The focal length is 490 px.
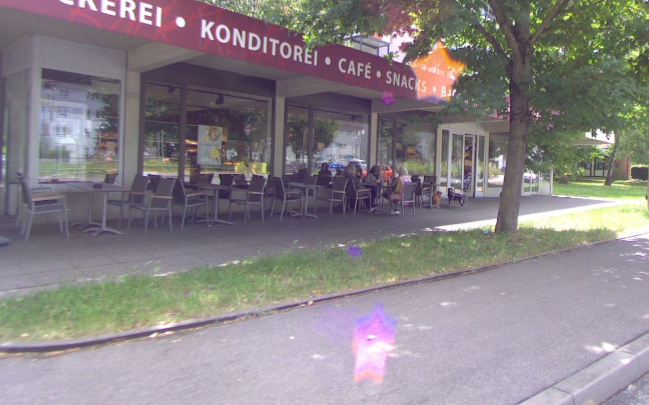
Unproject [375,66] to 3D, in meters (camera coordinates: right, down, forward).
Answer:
(1.11, -2.87, 10.49)

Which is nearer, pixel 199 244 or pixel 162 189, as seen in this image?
pixel 199 244

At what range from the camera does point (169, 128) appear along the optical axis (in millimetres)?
16535

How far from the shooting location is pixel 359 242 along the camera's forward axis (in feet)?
27.6

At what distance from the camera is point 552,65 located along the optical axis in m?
9.46

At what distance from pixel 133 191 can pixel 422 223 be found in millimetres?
6157

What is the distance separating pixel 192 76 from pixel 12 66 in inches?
159

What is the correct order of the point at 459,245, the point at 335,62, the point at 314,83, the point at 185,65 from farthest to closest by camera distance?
the point at 314,83
the point at 185,65
the point at 335,62
the point at 459,245

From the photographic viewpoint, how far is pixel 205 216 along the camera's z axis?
34.6 feet

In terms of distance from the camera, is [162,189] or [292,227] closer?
[162,189]

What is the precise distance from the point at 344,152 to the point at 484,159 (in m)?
6.39

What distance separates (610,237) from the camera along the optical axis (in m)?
8.84

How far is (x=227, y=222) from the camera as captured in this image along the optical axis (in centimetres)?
1008

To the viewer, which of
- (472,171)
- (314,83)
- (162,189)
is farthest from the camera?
(472,171)

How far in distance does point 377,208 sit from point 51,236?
772 centimetres

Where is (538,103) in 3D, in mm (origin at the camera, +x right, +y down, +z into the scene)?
(3831, -1713, 8378)

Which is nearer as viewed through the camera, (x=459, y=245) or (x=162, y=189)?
(x=459, y=245)

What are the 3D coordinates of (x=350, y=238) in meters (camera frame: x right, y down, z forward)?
(0.48, 0.64, 9.01)

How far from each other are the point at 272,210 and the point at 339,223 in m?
2.12

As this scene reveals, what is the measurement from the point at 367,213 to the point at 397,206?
0.99 m

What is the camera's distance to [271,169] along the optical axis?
12.3m

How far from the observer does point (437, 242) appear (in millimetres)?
7841

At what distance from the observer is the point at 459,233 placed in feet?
29.9
